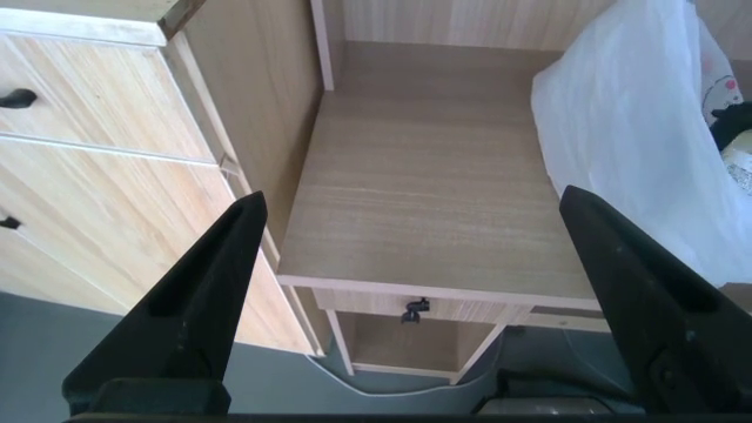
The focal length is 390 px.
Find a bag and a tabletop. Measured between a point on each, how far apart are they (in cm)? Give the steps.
Bag: pixel (636, 118), depth ≈ 37.7 cm
Tabletop: pixel (400, 118), depth ≈ 58.8 cm
Difference in the image plane ≈ 22.2 cm
Depth difference = 58.8 − 37.7 = 21.1 cm
Distance = √(difference in the image plane² + depth difference²) = √(22.2² + 21.1²) = 30.6 cm
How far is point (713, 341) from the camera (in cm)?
7.3
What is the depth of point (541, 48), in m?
0.681
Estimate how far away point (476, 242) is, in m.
0.467
